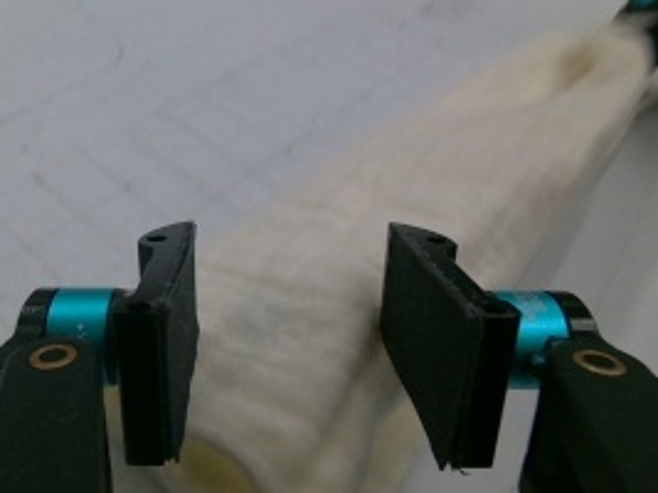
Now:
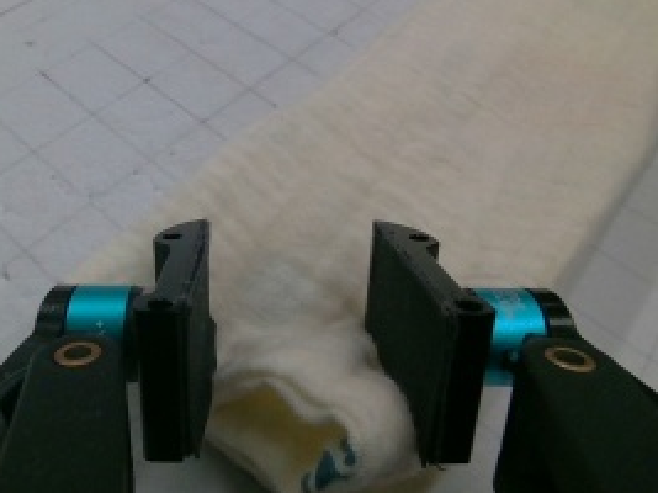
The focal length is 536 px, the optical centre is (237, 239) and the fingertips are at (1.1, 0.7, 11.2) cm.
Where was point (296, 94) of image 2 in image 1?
[257, 203]
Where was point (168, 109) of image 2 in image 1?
[146, 213]
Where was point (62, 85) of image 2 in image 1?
[53, 187]
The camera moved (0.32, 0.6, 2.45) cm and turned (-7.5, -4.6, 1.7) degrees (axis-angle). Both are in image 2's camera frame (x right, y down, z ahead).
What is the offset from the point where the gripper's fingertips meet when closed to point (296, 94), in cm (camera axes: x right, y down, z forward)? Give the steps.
Same point in image 1: (257, 203)
Lens distortion: small
Without the rotation = (257, 203) rotated by (7.5, 4.6, -1.7) degrees = (299, 130)
Parallax in y = 130 - 94 = 36 px
Pixels from centre = 130 - 239 = -109 px
Depth = (focal length · move down - pixels from centre · move ahead) / parallax = (536 · 0.6 - (-109) · 2.45) / 36 = (321.6 - (-267.05)) / 36 = 588.65 / 36 = 16.4 cm
Right of the camera = (x - centre x) · depth / focal length = (296 - 237) · 16.4 / 536 = 1.8 cm
Down from the camera = (y - centre y) · depth / focal length = (94 - 239) · 16.4 / 536 = -4.4 cm
Offset = (right, down, depth) - fingertips = (1.8, -4.4, 16.4) - (1.1, 0.7, 11.2) = (0.7, -5.1, 5.2) cm
Between the fingers? no
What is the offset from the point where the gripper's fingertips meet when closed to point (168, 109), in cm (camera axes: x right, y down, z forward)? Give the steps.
Same point in image 1: (146, 213)
Lens distortion: small
Without the rotation = (146, 213) rotated by (7.5, 4.6, -1.7) degrees = (187, 145)
Parallax in y = 145 - 109 = 36 px
Pixels from centre = 145 - 239 = -94 px
Depth = (focal length · move down - pixels from centre · move ahead) / parallax = (536 · 0.6 - (-94) · 2.45) / 36 = (321.6 - (-230.3)) / 36 = 551.9 / 36 = 15.3 cm
Right of the camera = (x - centre x) · depth / focal length = (168 - 237) · 15.3 / 536 = -2.0 cm
Down from the camera = (y - centre y) · depth / focal length = (109 - 239) · 15.3 / 536 = -3.7 cm
Offset = (right, down, depth) - fingertips = (-2.0, -3.7, 15.3) - (1.1, 0.7, 11.2) = (-3.1, -4.4, 4.1) cm
Between the fingers? no
